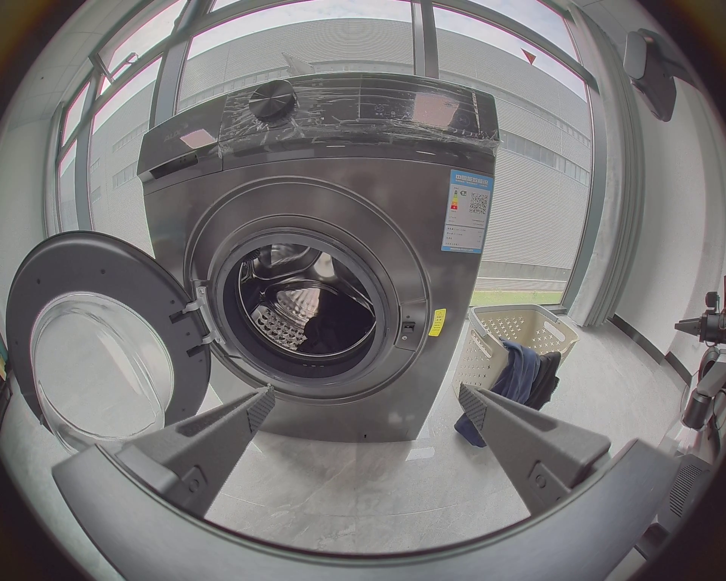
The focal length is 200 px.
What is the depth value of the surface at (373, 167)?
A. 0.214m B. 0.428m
A.
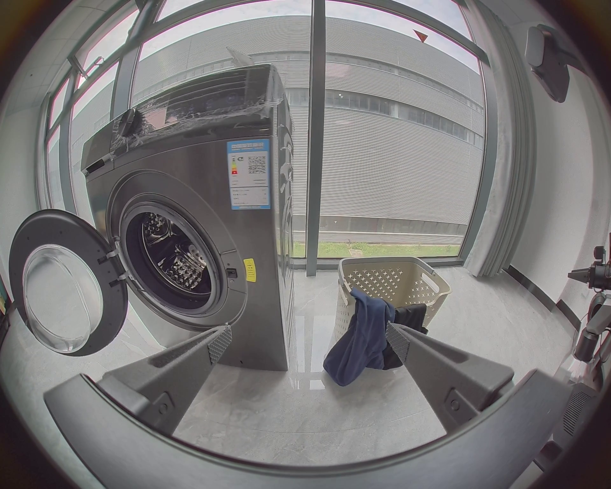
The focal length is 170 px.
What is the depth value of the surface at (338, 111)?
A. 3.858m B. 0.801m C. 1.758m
B.
